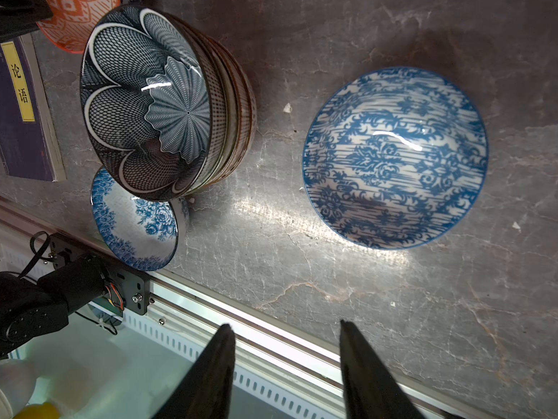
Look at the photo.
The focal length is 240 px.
[request] Relative to my fingertips, how far to the side is the blue-and-white patterned bowl located at 396,151?
[reply] right: 9.5 cm
[request] Still short of the blue-and-white patterned bowl located at 396,151 after the jaws advance 20 cm straight ahead? Reply YES or NO.
[reply] NO
